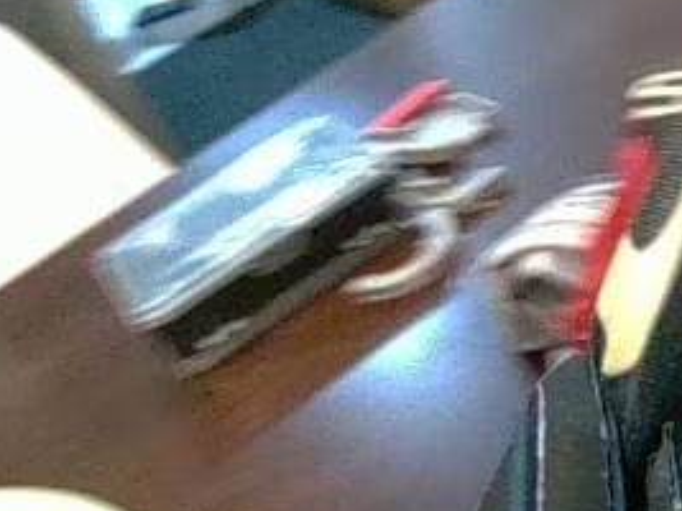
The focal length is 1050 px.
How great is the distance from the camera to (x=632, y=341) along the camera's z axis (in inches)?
3.30

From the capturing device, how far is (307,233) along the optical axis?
56.4 cm

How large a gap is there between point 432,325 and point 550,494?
43.8 cm

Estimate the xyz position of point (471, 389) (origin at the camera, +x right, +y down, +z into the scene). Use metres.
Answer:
(0.058, 0.061, 0.468)

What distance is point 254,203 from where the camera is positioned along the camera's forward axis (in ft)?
1.95

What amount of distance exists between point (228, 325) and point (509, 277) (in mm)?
181

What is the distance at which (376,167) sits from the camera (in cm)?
57.0

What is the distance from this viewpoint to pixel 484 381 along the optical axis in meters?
0.47

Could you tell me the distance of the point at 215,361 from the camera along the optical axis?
56.8 centimetres

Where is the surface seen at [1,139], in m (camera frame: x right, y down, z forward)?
(-0.350, -0.122, 1.161)

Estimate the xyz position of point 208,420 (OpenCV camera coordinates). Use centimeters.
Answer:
(-6.5, 8.2, 53.6)

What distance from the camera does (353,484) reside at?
0.46 m

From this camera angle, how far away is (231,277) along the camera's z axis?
0.56 metres

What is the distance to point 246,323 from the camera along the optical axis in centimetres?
56.7
